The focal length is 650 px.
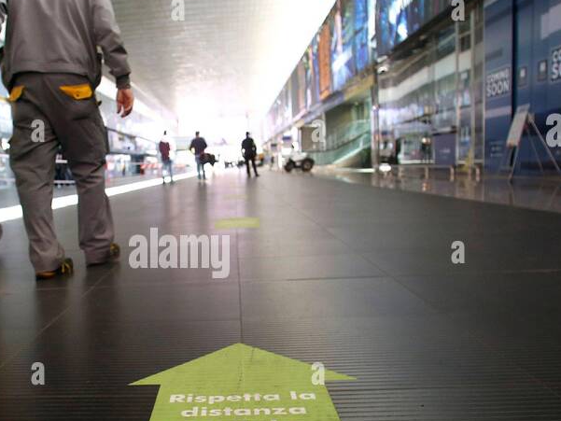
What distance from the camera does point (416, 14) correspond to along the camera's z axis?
20.7 meters

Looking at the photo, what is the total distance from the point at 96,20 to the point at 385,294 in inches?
111

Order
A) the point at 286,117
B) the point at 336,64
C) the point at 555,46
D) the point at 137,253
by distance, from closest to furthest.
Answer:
1. the point at 137,253
2. the point at 555,46
3. the point at 336,64
4. the point at 286,117

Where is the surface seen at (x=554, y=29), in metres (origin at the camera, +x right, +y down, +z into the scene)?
(5.26, -3.45, 14.46)

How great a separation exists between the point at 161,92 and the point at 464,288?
68901mm

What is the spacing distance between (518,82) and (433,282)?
44.0 feet

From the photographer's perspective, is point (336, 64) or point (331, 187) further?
point (336, 64)

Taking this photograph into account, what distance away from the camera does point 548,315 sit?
3.26 m

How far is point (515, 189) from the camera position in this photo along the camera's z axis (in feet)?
40.1

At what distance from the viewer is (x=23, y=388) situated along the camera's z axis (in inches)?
90.1

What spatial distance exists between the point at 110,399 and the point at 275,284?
217 cm

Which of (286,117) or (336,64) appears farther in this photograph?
(286,117)

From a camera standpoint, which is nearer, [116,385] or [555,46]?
[116,385]

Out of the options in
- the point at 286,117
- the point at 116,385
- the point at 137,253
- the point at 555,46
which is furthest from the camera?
the point at 286,117

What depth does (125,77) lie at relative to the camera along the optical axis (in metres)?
5.04

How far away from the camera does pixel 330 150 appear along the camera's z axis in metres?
45.1

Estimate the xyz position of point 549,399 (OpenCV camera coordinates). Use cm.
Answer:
(85, 61, 219)

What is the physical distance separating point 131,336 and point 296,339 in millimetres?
782

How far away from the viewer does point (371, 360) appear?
8.57 feet

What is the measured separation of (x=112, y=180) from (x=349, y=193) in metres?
25.5

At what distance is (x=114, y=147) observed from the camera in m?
55.5

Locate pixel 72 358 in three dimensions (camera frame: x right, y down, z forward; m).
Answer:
(-0.89, 0.63, 2.65)

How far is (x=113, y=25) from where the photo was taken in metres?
4.79
